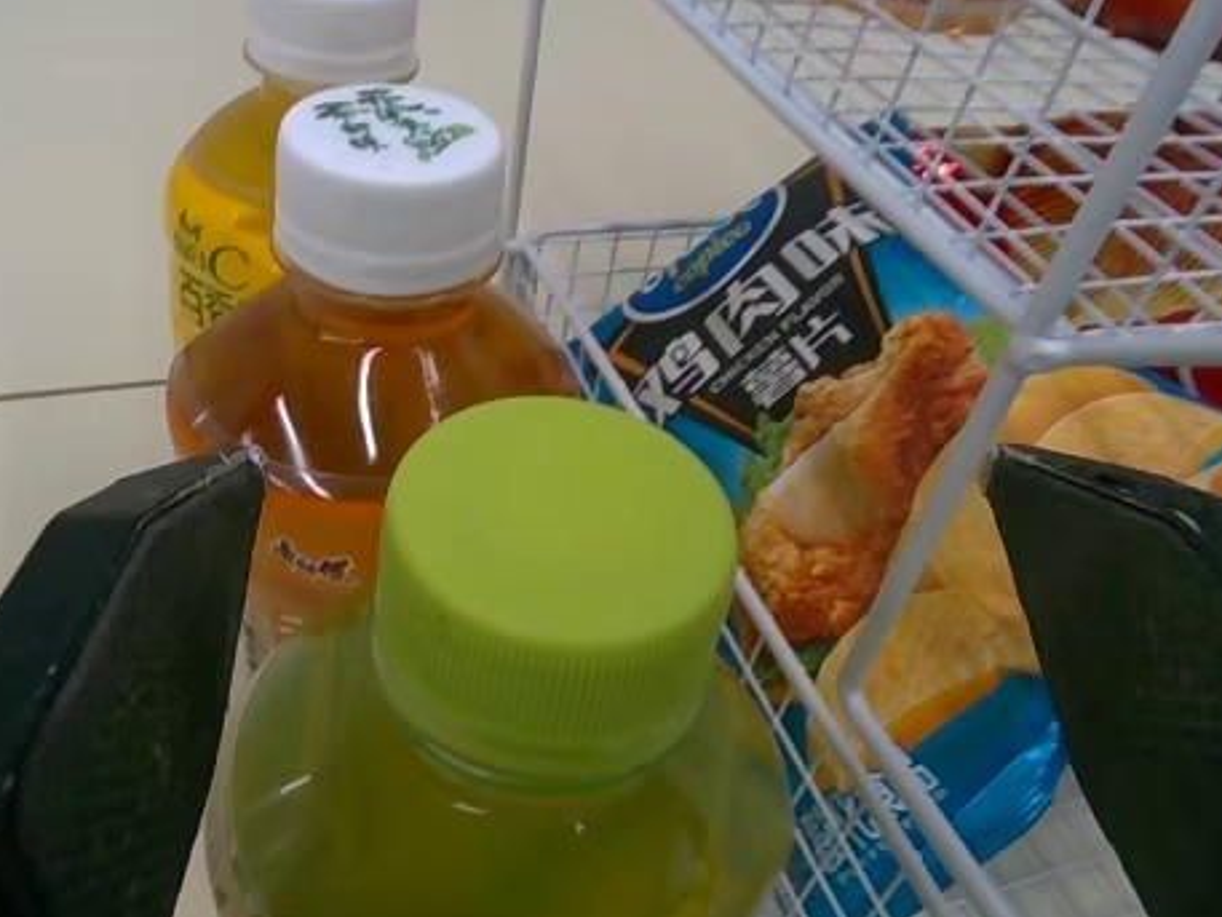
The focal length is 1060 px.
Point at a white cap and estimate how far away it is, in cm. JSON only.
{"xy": [391, 172], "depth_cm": 12.6}
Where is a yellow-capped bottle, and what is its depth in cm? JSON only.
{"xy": [332, 4], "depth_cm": 17.0}
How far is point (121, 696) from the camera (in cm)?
6.9
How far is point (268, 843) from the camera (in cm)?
9.4
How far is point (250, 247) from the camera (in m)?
0.19
